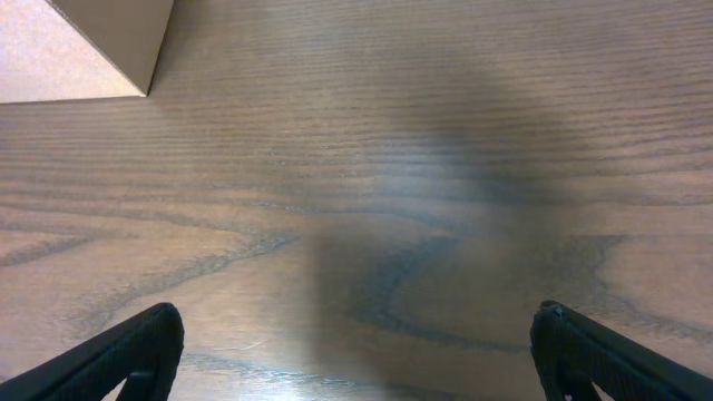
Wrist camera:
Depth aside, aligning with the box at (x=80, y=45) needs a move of 14.5 cm left and 6.7 cm up.
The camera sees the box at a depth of 18.9 cm.
